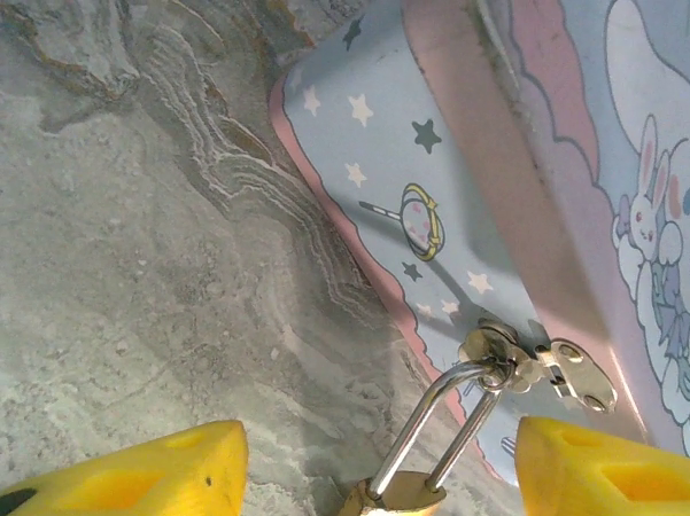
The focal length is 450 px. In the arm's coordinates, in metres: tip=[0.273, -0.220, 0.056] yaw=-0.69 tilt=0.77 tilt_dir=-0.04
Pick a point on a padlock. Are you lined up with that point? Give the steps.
Padlock: pixel (386, 510)
Where the gripper would land if lowered straight down: (287, 399)
Error right in the picture ≈ 0.018 m
Error up in the picture ≈ -0.028 m
Picture right, in the arm's axes = (cos(yaw), sin(yaw)) = (cos(-0.69), sin(-0.69)) = (0.771, -0.637)
Picture up, in the arm's axes = (-sin(yaw), cos(yaw)) = (0.637, 0.771)
Move = error right × picture right + error up × picture up = 0.018 × (0.771, -0.637) + (-0.028) × (0.637, 0.771) = (-0.004, -0.033) m
Goal = tip + move = (0.273, -0.220) + (-0.004, -0.033) = (0.269, -0.253) m
Length of the move = √((-0.004)² + (-0.033)²) = 0.033 m
Lined up (within 0.02 m)? 0.033 ≥ 0.02, so no
